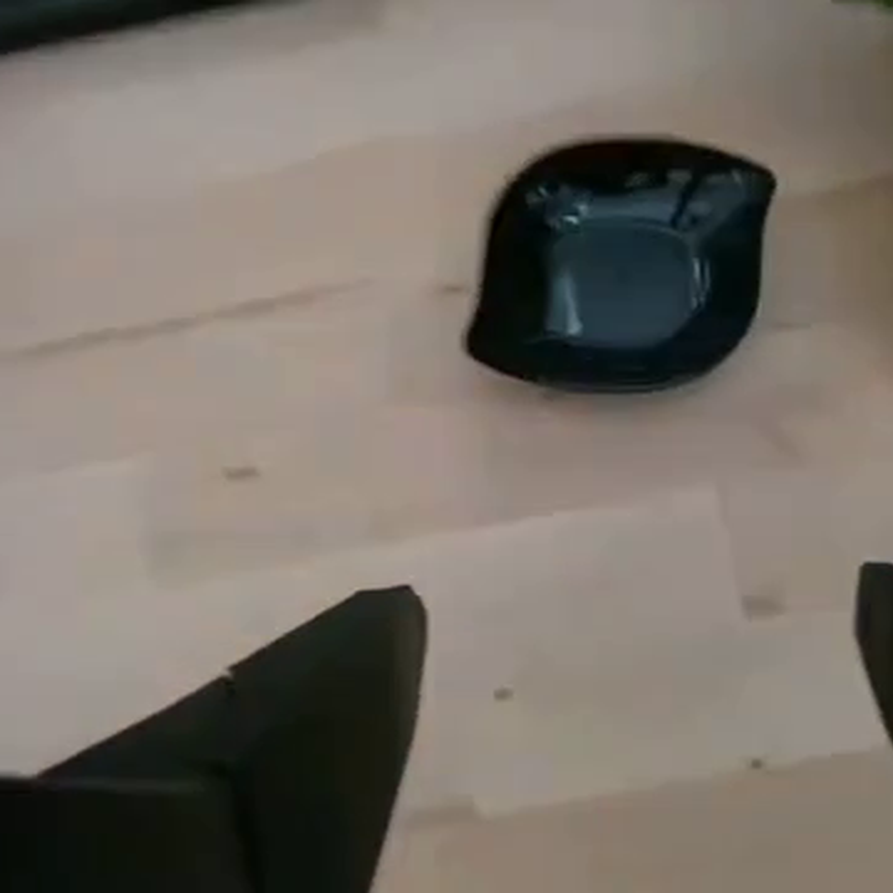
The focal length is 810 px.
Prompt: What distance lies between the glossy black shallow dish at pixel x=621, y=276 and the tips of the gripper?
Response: Close to 16.9 cm.

